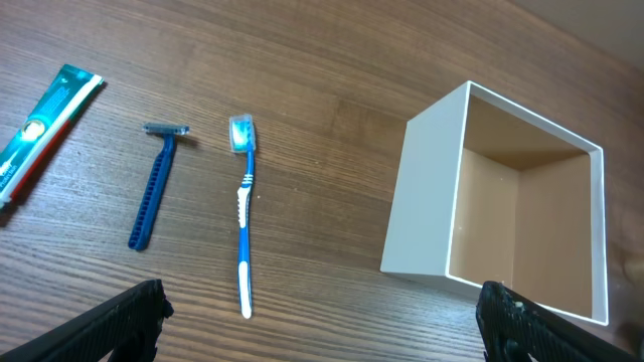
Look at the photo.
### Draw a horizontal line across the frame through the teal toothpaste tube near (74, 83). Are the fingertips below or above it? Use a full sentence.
The fingertips appear below the teal toothpaste tube near (74, 83) in the frame.

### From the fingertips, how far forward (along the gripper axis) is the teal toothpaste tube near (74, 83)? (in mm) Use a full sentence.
Counting only the direction the gripper points, the teal toothpaste tube is ahead of the jaw tips by 216 millimetres.

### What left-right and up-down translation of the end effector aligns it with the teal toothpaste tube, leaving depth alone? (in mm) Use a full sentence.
The horizontal and vertical correction to target the teal toothpaste tube is 213 millimetres left and 26 millimetres up.

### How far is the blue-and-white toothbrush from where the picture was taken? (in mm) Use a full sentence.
The camera is separated from the blue-and-white toothbrush by 313 millimetres.

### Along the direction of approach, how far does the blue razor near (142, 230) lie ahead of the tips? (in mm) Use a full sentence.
Counting only the direction the gripper points, the blue razor near (142, 230) is ahead of the jaw tips by 153 millimetres.

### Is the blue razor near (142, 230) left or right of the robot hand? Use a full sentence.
The blue razor near (142, 230) is positioned to the gripper's left.

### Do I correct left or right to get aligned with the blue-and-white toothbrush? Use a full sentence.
The side of the gripper that the blue-and-white toothbrush is on is the left.

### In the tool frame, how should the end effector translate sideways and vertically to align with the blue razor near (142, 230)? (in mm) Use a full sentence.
To line the gripper up with the blue razor near (142, 230) in its own frame, it should move 149 millimetres left and 83 millimetres down.

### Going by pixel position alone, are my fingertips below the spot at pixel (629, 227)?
Yes.

